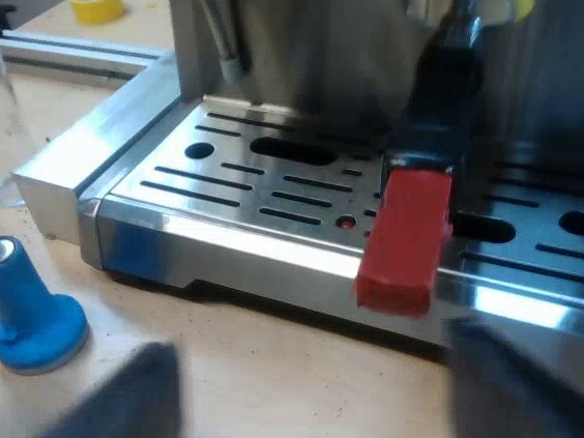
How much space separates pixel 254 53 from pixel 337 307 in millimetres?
180

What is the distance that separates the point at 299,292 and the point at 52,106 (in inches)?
14.15

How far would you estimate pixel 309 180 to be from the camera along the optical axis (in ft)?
1.200

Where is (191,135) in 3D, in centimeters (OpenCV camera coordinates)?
(-6.5, -5.4, 41.2)

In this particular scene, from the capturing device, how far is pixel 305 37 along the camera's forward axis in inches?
15.31

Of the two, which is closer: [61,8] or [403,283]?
[403,283]

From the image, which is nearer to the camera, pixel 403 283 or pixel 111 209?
pixel 403 283

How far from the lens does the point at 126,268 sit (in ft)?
1.236

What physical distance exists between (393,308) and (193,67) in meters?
0.307

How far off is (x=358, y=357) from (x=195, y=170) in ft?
0.482

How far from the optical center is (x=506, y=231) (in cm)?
32.1

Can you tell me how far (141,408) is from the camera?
0.096m

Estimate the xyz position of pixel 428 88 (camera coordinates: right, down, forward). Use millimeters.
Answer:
(50, -48, 234)

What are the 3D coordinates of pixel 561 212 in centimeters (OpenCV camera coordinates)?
(13.8, -0.3, 32.4)

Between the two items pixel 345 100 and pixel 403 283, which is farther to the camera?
pixel 345 100

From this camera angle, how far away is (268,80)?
1.368ft

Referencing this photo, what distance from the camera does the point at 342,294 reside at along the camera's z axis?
0.318 metres

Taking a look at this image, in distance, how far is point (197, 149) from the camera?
0.404 meters

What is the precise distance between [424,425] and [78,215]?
226mm

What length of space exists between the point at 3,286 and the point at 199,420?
0.119 meters

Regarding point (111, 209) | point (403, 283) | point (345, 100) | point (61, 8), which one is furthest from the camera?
point (61, 8)

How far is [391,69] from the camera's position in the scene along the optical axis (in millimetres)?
380

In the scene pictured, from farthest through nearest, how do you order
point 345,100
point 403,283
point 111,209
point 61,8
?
point 61,8 → point 345,100 → point 111,209 → point 403,283
